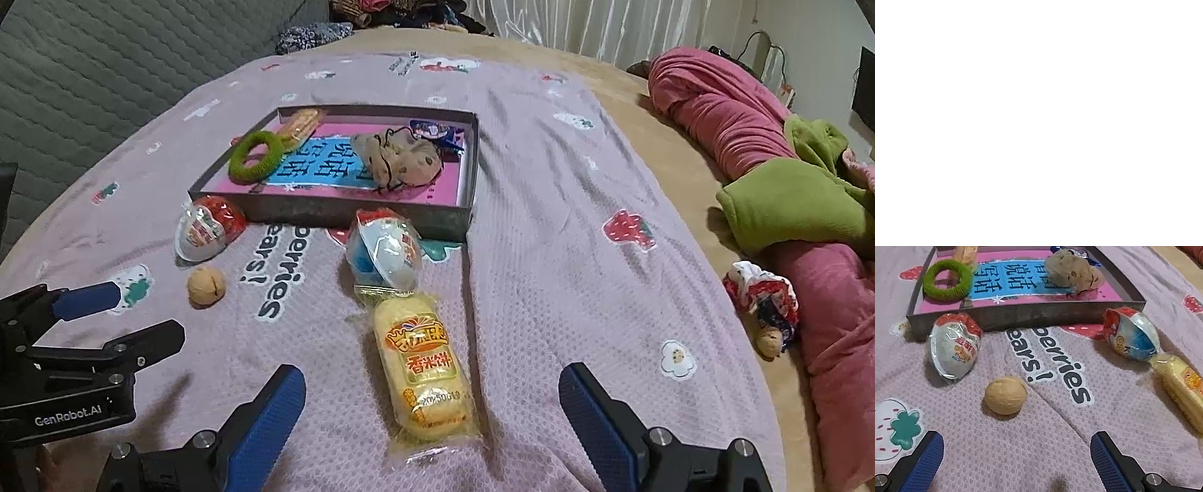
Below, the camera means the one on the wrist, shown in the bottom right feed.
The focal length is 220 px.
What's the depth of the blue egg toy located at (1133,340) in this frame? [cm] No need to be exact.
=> Around 19 cm.
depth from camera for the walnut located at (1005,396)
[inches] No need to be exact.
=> About 7 in from the camera.
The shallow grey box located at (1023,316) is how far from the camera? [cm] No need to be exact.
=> That's 25 cm.
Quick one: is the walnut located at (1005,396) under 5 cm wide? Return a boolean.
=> True
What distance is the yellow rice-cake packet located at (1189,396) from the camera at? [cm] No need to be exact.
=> The yellow rice-cake packet located at (1189,396) sits about 16 cm away.
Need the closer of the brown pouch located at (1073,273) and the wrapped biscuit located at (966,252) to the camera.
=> The brown pouch is closest.
